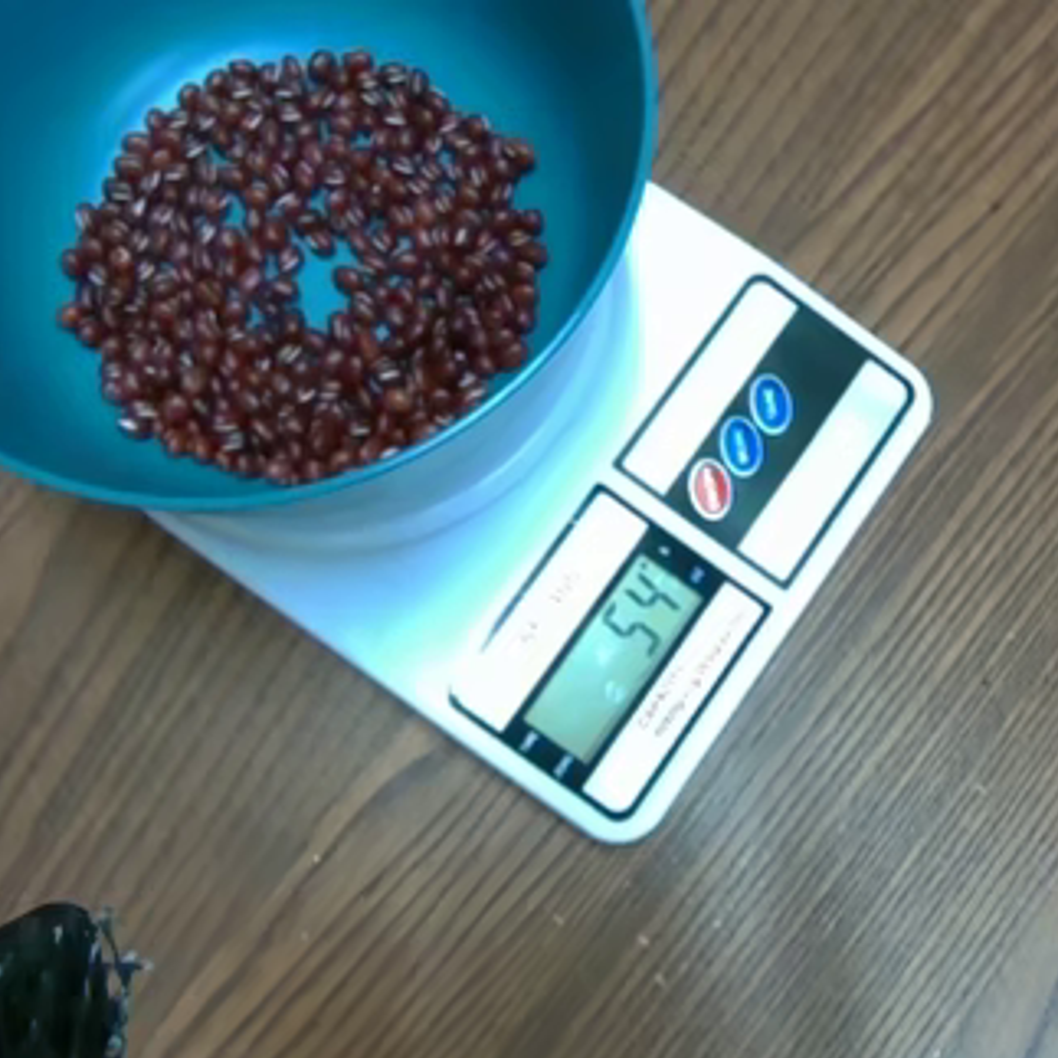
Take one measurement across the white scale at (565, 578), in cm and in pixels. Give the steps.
Actual size: about 15.0 cm
Edges: (392, 689), (725, 231)
Apparent size = sqrt((725 - 392)^2 + (689 - 231)^2) = 566 px
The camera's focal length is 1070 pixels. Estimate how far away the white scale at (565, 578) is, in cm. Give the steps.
Depth = focal length * actual size / apparent size = 1070 * 15.0 / 566 = 28.4 cm
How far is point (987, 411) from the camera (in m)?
0.304
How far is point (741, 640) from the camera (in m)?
0.274
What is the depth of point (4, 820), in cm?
27.7
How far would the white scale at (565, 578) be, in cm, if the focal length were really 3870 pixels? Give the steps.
Depth = focal length * actual size / apparent size = 3870 * 15.0 / 566 = 102.6 cm
